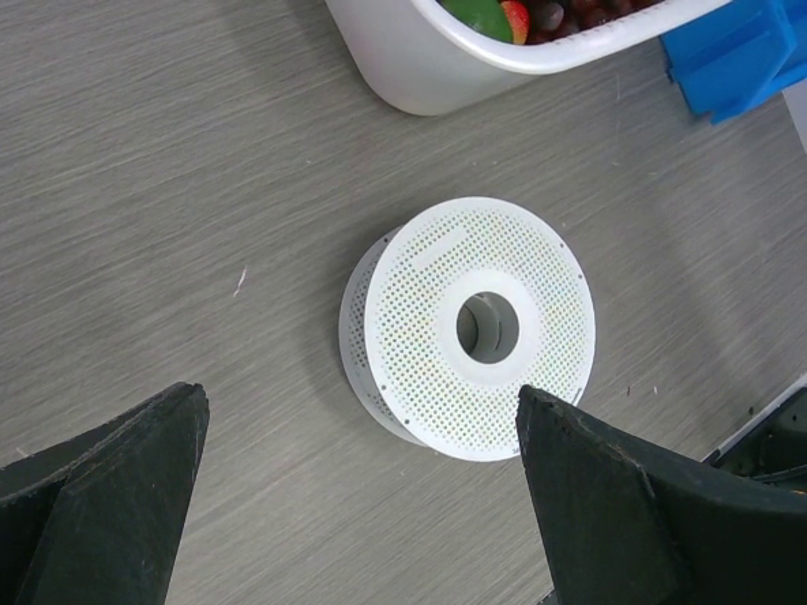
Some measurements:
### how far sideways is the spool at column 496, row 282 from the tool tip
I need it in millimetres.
Right: 99 mm.

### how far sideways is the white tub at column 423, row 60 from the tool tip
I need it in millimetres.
Right: 40 mm.

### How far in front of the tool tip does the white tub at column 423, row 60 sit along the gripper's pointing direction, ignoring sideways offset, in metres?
0.289 m.

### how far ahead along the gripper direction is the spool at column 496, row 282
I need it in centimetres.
20.4 cm.

